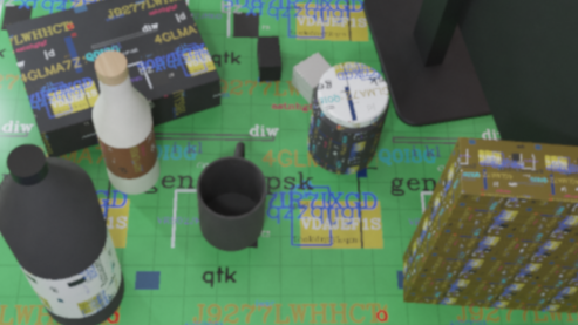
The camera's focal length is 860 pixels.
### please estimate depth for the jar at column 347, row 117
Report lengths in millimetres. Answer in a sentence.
It's about 939 millimetres away.

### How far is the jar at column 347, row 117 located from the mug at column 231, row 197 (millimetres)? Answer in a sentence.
The distance is about 182 millimetres.

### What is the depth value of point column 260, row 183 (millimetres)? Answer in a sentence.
I'd say 959 millimetres.

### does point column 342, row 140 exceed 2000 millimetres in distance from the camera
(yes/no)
no

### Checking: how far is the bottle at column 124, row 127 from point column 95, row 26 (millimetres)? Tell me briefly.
Roughly 219 millimetres.

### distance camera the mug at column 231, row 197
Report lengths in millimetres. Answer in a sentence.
It's roughly 1025 millimetres from the lens.

